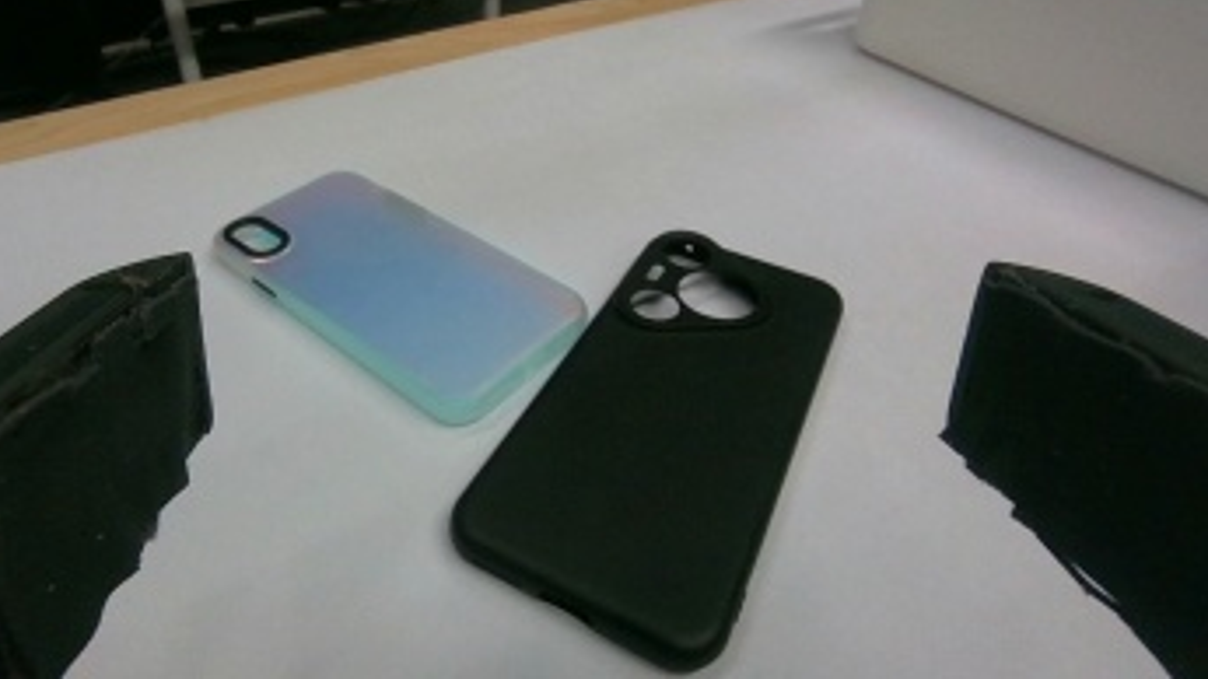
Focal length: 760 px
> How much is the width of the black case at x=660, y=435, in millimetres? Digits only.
75
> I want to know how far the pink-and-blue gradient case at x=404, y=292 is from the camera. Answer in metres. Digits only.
0.289
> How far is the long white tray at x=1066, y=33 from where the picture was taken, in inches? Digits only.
14.9
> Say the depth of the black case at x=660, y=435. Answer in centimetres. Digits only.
22.9
